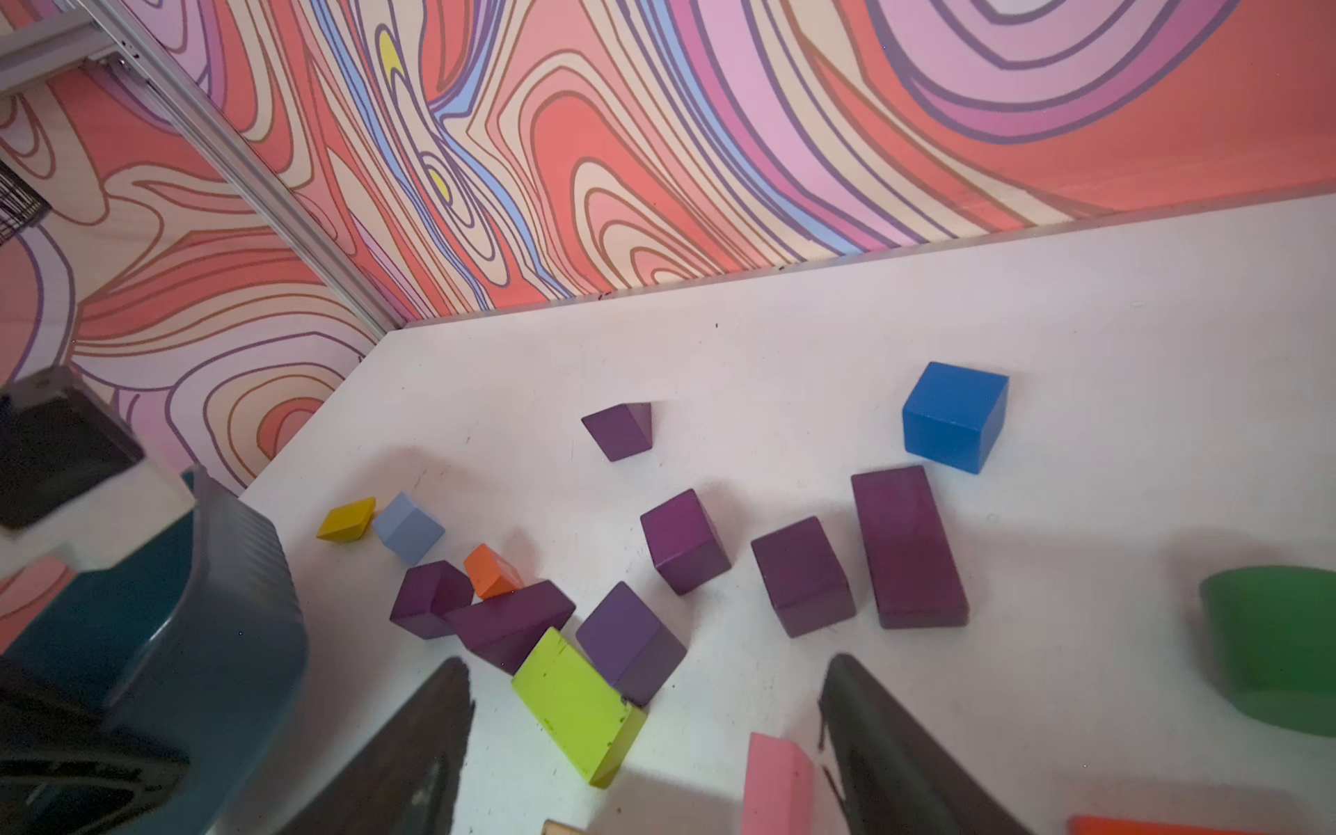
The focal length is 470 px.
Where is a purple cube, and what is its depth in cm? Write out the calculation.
Location: (804, 578)
Edges: (767, 592), (839, 563)
Span in pixels = sqrt((839 - 767)^2 + (592 - 563)^2) = 78 px
Actual span ≈ 2.9 cm
Distance = focal length * actual span / span in pixels = 470 * 2.9 / 78 = 17.5 cm
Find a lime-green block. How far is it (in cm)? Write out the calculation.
Location: (591, 720)
Edges: (524, 661), (625, 756)
Span in pixels = sqrt((625 - 524)^2 + (756 - 661)^2) = 139 px
Actual span ≈ 6.2 cm
Distance = focal length * actual span / span in pixels = 470 * 6.2 / 139 = 21.0 cm
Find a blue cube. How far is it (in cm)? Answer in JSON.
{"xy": [957, 398], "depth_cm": 19.8}
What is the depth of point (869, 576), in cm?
19.9
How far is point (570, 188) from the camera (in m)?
0.433
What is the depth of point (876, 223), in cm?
34.3
